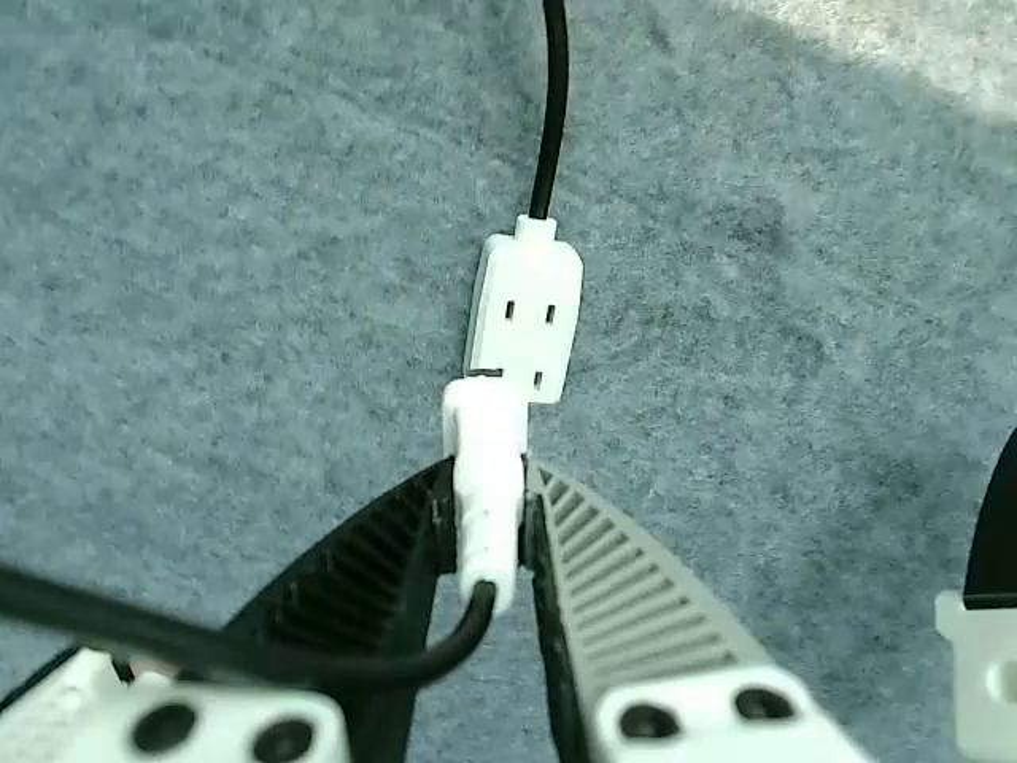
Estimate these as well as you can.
**If a flash went off at the camera, which object would its light reach last, the two-prong plug or the outlet socket?**
the outlet socket

**Which of the outlet socket or the two-prong plug has the larger y coordinate if y increases upward in the image?**
the outlet socket

**Imagine walking toward the camera from a point far beyond both objects along its line of sight. Which would you reach first, the two-prong plug or the outlet socket?**
the outlet socket

